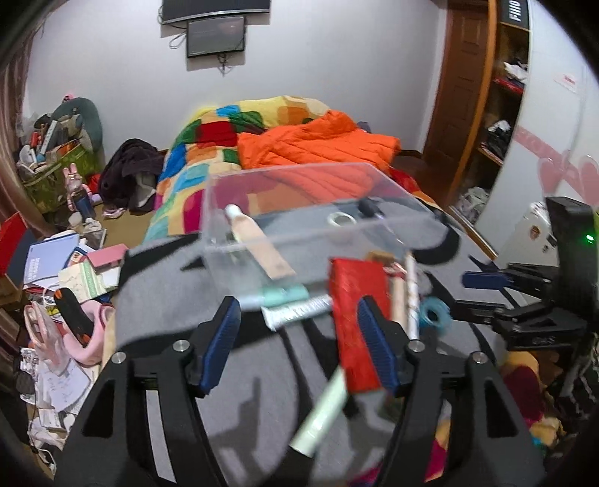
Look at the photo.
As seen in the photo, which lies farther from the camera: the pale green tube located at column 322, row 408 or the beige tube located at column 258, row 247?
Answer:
beige tube
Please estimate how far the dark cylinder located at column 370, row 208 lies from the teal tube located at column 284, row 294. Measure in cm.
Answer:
19.5
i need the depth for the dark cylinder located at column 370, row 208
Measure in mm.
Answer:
335
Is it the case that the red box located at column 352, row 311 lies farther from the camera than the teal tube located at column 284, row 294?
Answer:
no
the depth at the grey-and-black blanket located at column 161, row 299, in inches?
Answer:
8.5
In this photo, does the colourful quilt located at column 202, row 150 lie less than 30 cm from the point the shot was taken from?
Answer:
no
